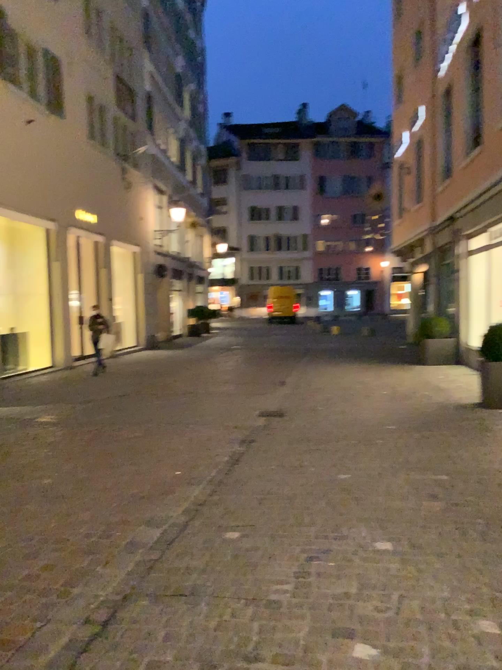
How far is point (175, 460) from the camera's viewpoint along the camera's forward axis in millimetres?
4941

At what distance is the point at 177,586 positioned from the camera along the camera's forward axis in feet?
8.93

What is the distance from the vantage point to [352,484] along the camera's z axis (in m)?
4.11

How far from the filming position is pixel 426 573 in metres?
2.71

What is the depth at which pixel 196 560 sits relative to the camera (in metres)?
3.01

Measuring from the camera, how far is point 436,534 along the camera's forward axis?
10.4ft

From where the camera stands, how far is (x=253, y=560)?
2.97 m

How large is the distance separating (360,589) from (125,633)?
1080 millimetres

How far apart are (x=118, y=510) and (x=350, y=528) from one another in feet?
5.13

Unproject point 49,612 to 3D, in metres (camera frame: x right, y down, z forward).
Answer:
(-0.91, 1.29, 2.52)

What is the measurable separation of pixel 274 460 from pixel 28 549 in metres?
2.25

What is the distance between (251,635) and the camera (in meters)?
2.26

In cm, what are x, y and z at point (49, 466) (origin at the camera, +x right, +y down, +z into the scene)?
(-171, 118, 474)

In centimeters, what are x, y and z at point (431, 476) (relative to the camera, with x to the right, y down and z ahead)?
(136, 111, 414)

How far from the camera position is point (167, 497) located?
13.2 ft
